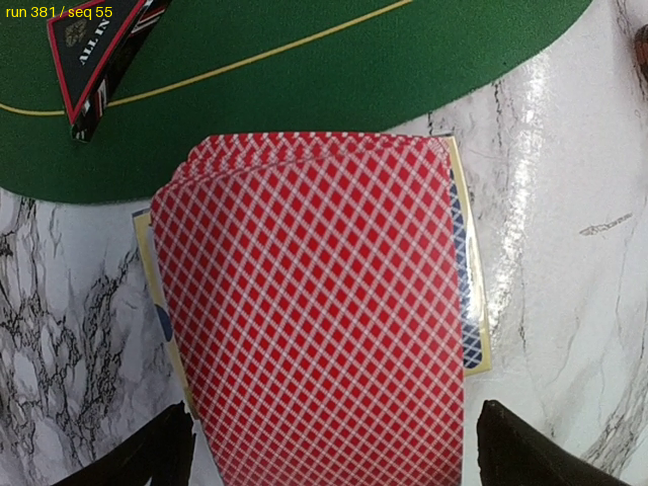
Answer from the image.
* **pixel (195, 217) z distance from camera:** 67 millimetres
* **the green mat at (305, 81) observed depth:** 96 millimetres
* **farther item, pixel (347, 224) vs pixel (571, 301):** pixel (571, 301)
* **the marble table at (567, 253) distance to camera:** 98 millimetres
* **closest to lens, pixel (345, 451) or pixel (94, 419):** pixel (345, 451)
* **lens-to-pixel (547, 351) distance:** 102 millimetres
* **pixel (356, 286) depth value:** 67 millimetres
